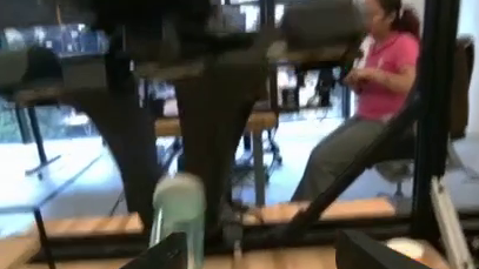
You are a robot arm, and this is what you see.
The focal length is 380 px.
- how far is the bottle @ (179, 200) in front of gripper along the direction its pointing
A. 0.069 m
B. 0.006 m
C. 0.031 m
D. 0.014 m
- A
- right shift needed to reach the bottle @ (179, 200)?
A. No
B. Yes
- A
